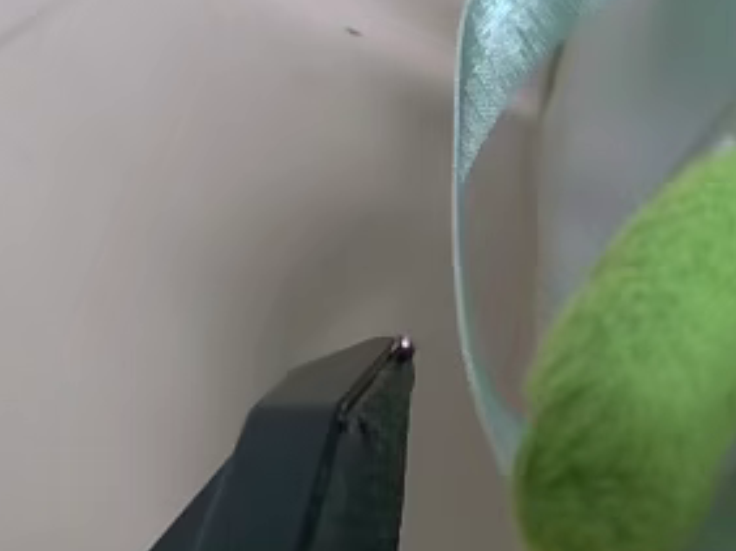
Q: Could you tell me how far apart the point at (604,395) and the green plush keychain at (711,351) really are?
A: Approximately 1.0 cm.
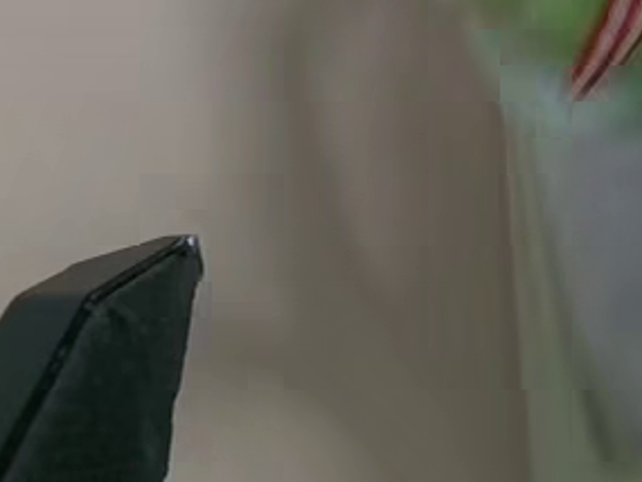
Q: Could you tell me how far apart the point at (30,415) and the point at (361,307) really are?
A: Approximately 13.0 cm.
